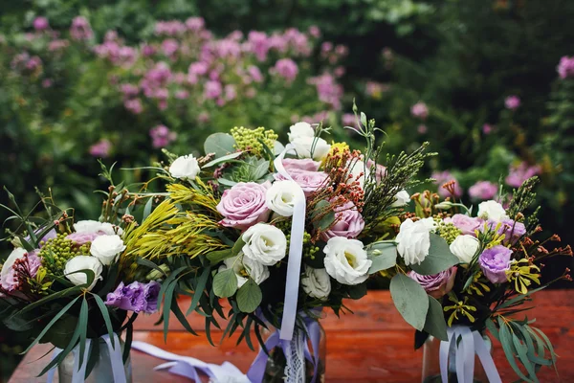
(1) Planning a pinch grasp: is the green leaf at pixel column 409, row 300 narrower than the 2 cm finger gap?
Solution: no
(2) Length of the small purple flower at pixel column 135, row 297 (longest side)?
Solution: 6.0 cm
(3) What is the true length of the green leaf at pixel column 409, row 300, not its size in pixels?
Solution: 6.7 cm
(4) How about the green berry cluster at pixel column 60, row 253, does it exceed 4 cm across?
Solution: yes
